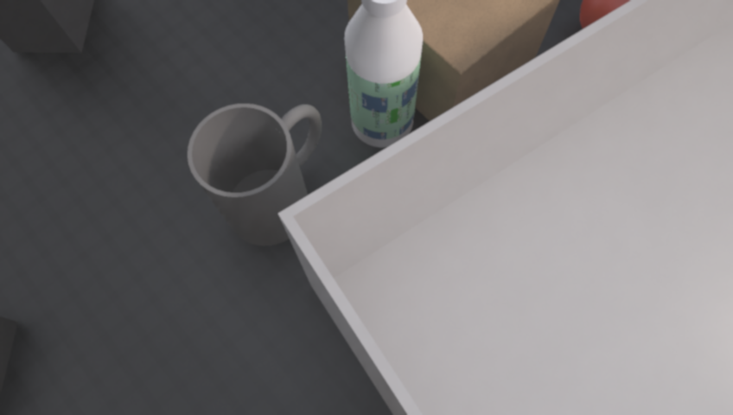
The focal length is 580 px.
The camera sees the mug near (x=248, y=162) at a depth of 489 mm.
The camera sees the spot at (x=249, y=157) at a depth of 482 mm.
The spot at (x=487, y=341) lies at roughly 454 mm from the camera.
Measured from the camera, the closer of the spot at (x=41, y=376) and the spot at (x=16, y=32) is the spot at (x=41, y=376).
